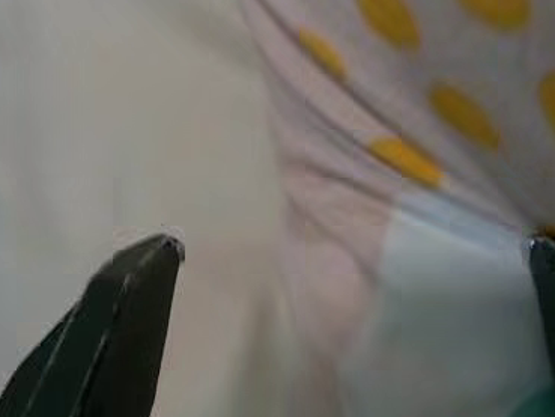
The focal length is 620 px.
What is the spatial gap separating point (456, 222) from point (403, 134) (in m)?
0.019

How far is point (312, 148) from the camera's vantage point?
0.128 m

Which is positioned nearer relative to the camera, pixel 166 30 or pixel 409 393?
pixel 409 393

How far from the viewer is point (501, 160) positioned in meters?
0.096

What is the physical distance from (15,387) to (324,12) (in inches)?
3.10

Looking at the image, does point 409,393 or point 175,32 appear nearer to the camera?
point 409,393

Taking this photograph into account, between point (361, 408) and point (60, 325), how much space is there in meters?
0.067

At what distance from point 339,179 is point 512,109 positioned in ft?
0.155

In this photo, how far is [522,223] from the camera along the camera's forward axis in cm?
10.4

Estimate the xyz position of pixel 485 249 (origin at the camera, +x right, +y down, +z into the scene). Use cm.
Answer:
(3.8, 0.7, 11.2)

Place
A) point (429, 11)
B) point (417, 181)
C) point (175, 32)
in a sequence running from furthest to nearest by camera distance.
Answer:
1. point (175, 32)
2. point (417, 181)
3. point (429, 11)

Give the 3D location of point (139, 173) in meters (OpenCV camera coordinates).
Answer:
(-0.047, -0.012, 0.213)

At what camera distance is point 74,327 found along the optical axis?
3.31 inches

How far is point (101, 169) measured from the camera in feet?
0.721

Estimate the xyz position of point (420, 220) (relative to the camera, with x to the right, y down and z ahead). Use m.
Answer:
(0.028, 0.002, 0.119)

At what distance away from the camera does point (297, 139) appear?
0.130 meters

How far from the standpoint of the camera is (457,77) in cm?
8.9

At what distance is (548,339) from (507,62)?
4.6 centimetres

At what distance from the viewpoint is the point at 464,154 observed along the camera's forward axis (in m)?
0.103

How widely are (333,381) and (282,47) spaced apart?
0.071 meters

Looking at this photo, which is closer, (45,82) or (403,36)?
(403,36)

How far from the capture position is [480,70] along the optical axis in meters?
0.083

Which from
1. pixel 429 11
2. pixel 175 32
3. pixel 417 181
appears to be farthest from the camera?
pixel 175 32
